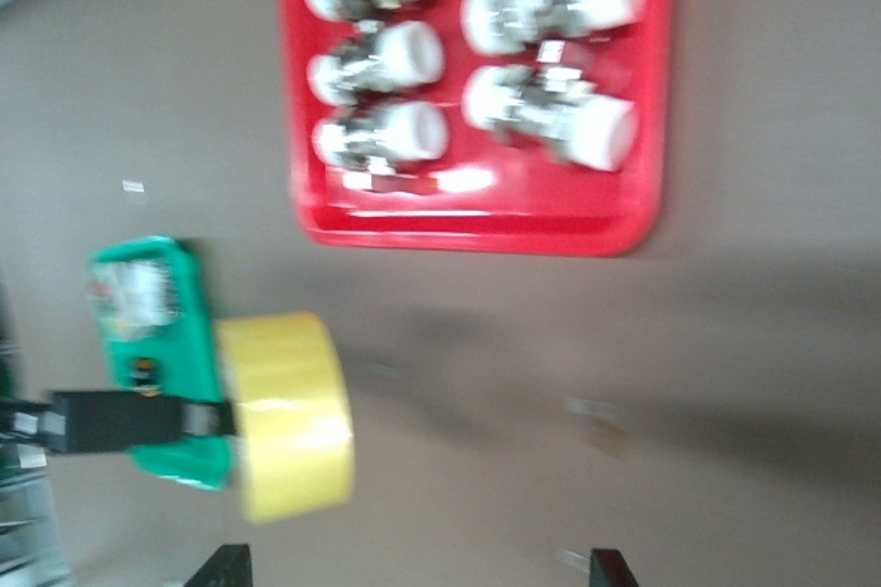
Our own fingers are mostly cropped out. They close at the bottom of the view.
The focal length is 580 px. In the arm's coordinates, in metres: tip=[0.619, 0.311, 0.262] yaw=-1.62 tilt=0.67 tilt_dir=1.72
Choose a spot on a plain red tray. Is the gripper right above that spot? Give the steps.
Plain red tray: at (501, 199)
Spot straight below the gripper: (696, 363)
Offset right in the picture ~ -0.148 m
Offset up in the picture ~ 0.105 m
Picture right, in the arm's axes = (cos(yaw), sin(yaw)) = (cos(-1.62), sin(-1.62)) = (-0.049, -0.999)
Picture up, in the arm's axes = (-sin(yaw), cos(yaw)) = (0.999, -0.049)
Move = offset right * picture right + offset up * picture up = -0.148 * (-0.049, -0.999) + 0.105 * (0.999, -0.049) = (0.112, 0.143) m
Target = tip + move = (0.619, 0.311) + (0.112, 0.143) = (0.731, 0.454) m
Length of the move = sqrt(0.112**2 + 0.143**2) = 0.182 m
Lined up (within 0.02 m)? 0.182 >= 0.02, so no
